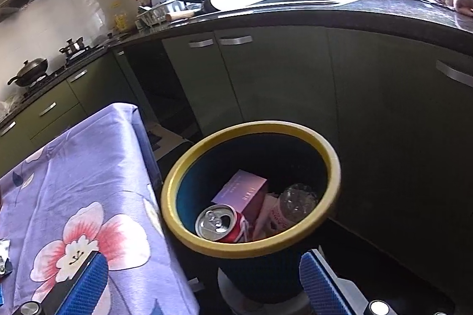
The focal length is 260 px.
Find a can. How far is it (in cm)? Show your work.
Position in the image: (220, 224)
Edge pixels: (195, 223), (248, 223)
Span in pixels = 248 − 195 = 53 px
Physical span ≈ 6.6 cm
Depth = focal length × physical span / span in pixels = 260 × 6.6 / 53 = 32.4 cm
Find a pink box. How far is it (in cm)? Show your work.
Position in the image: (244, 192)
Edge pixels: (226, 183), (262, 204)
Span in pixels = √((262 − 226)² + (204 − 183)²) = 42 px
Physical span ≈ 6.4 cm
Depth = focal length × physical span / span in pixels = 260 × 6.4 / 42 = 39.6 cm
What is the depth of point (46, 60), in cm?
162.3
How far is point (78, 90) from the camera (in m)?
1.659
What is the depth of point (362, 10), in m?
0.317
